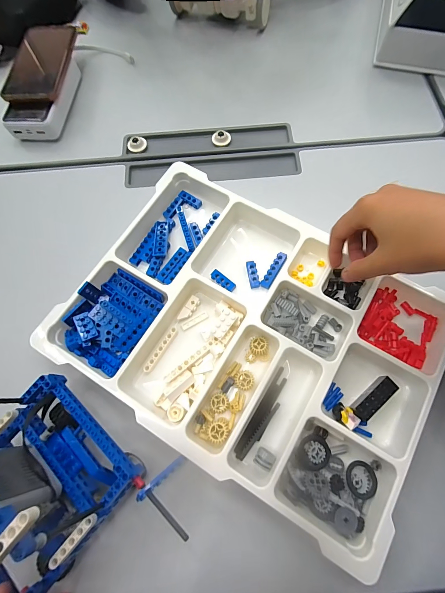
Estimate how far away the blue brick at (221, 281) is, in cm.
34.4
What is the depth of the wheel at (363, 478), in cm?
27.1
